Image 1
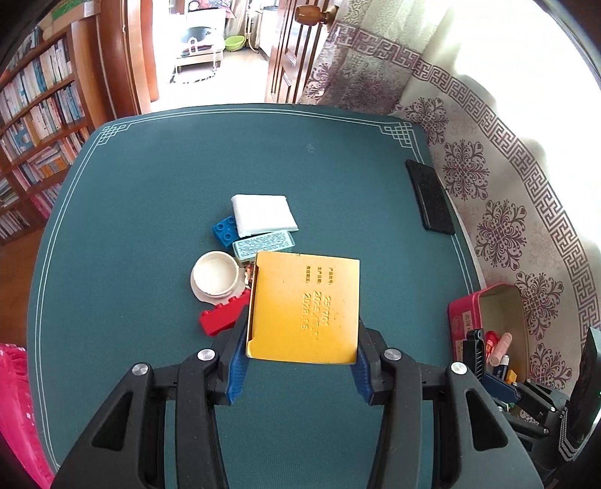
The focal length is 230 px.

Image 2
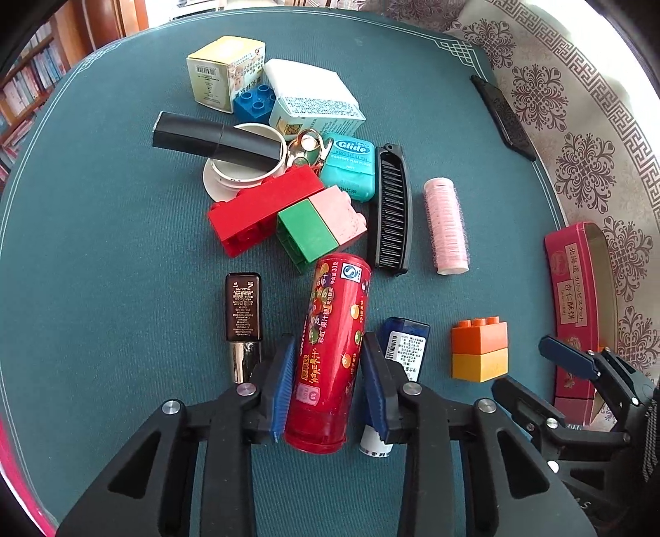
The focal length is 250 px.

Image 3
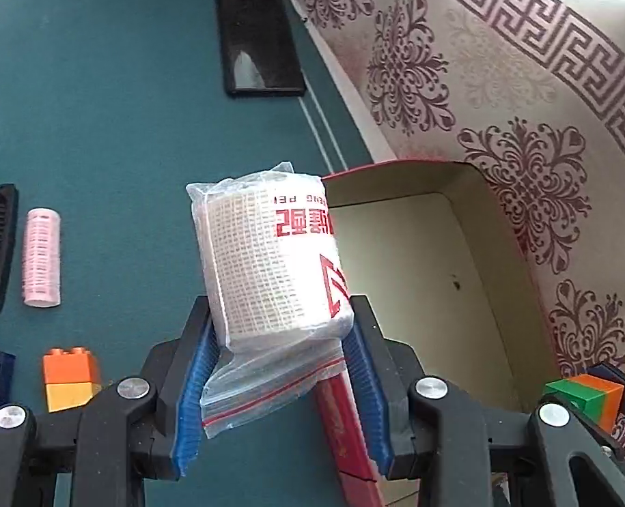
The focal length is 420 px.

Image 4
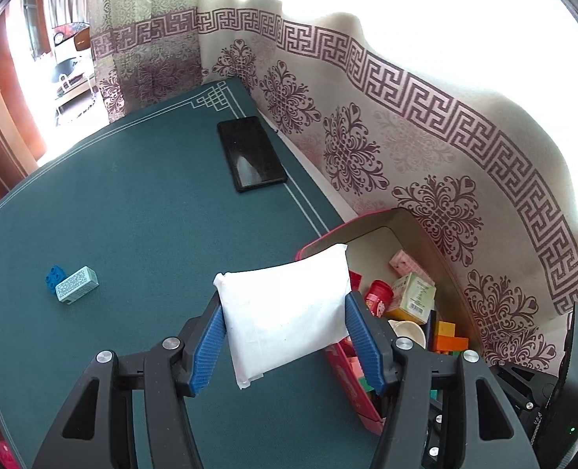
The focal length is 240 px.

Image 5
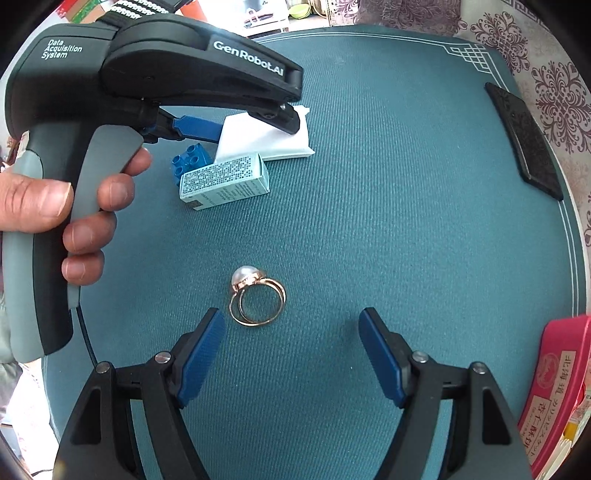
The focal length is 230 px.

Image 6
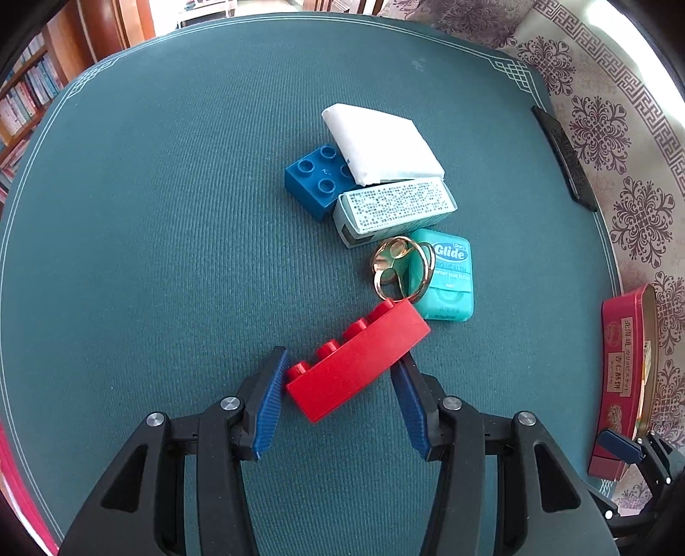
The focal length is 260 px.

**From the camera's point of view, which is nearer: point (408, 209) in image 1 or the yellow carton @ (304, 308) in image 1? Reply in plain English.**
That would be the yellow carton @ (304, 308) in image 1.

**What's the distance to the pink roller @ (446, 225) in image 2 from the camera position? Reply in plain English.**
Somewhere near 15.7 centimetres.

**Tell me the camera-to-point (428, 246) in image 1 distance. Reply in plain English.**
That's 32.9 centimetres.

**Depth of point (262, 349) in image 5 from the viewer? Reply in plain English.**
Looks like 13.3 centimetres.

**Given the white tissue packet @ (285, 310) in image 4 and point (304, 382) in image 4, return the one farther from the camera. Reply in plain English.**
The more distant is point (304, 382) in image 4.

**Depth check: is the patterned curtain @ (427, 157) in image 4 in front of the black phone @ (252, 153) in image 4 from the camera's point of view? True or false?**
true

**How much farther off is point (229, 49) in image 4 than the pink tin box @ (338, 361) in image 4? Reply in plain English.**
Just about 15.1 centimetres.

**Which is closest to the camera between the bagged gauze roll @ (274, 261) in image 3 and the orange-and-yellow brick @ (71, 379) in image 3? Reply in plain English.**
The bagged gauze roll is nearer the lens.

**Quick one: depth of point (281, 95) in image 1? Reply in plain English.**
About 73.1 centimetres.

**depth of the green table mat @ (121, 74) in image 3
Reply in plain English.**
I'd say 33.7 centimetres.

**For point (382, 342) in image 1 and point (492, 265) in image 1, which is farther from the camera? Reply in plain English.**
Point (492, 265) in image 1 is further.

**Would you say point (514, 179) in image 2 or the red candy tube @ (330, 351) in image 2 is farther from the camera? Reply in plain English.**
Point (514, 179) in image 2 is further.

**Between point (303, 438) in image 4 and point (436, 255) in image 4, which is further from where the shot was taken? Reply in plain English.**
point (436, 255) in image 4

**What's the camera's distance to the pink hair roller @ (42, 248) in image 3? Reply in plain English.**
24.9 centimetres from the camera.

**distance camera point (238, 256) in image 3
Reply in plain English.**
Approximately 10.2 centimetres.

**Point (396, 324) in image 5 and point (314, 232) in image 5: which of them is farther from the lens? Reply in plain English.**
Looks like point (314, 232) in image 5.

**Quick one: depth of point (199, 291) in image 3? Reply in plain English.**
Roughly 29.3 centimetres.

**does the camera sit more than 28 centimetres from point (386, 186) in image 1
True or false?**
true

